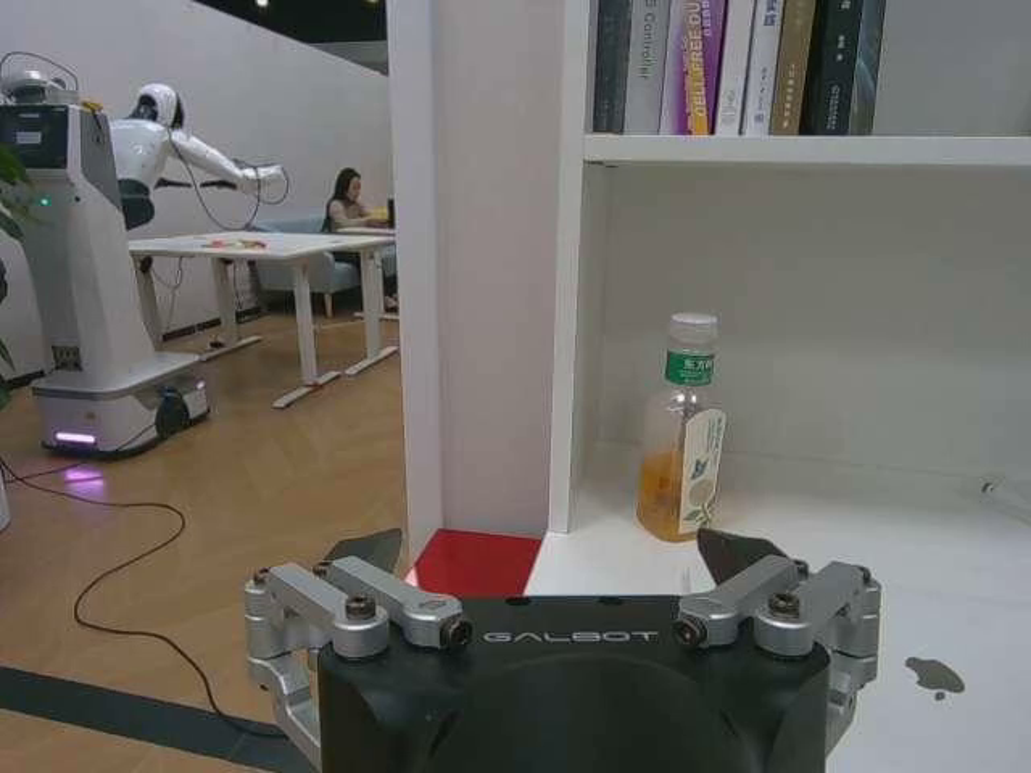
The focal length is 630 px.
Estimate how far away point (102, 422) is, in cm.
236.3
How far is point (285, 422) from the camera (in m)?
2.86
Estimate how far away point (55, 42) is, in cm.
322.7
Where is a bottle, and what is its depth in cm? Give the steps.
Position in the image: (685, 427)
Edges: (669, 540), (700, 314)
Size in pixels = √((700 − 669)² + (540 − 314)²) = 228 px
Real size ≈ 20.4 cm
Distance from the camera = focal length × real size / size in pixels = 630 × 20.4 / 228 = 56.4 cm
